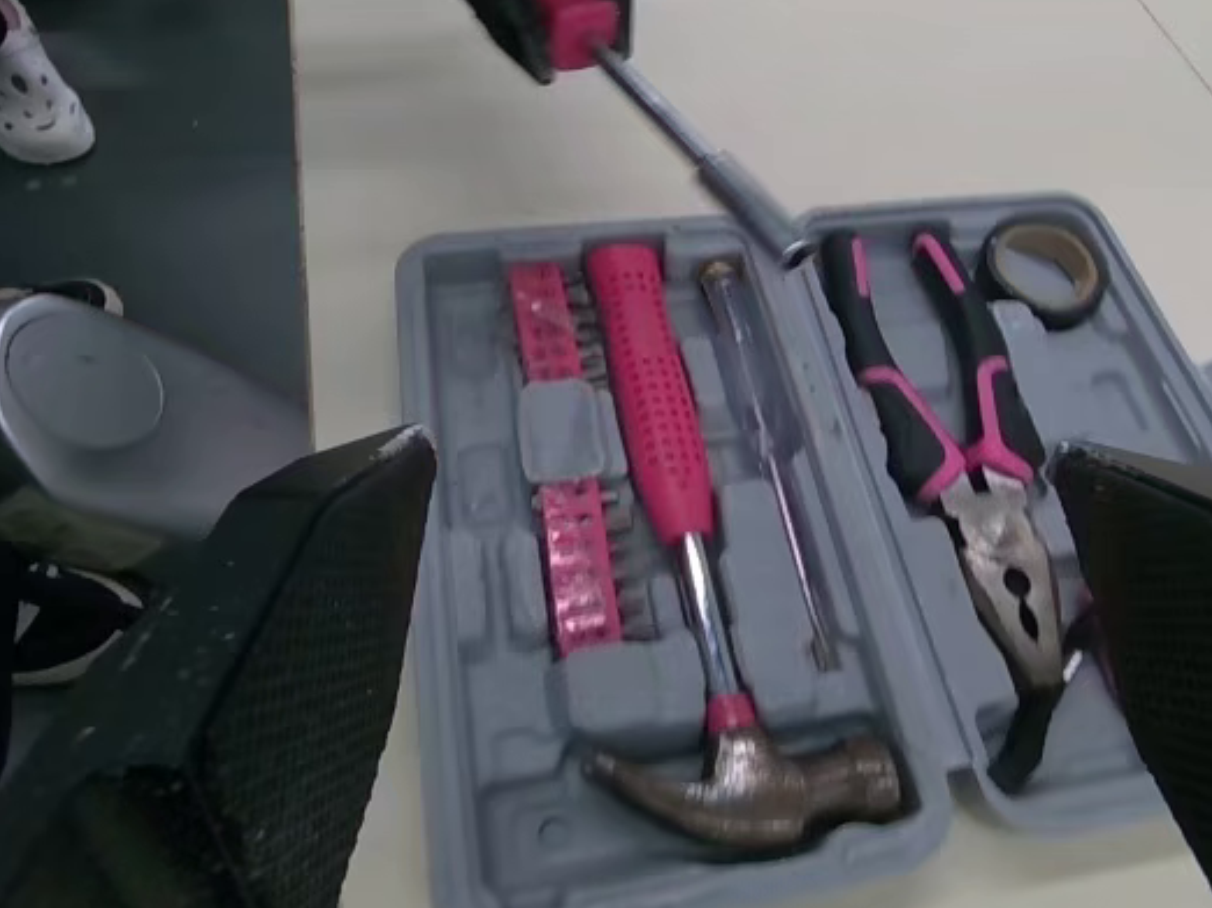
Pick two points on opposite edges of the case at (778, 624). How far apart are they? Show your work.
Actual size: about 18.3 cm
Edges: (749, 253), (800, 894)
Size in the image = sqrt((800 - 749)^2 + (894 - 253)^2) = 643 px
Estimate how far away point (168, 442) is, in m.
0.346
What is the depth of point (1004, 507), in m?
0.259
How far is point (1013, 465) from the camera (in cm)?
26.3
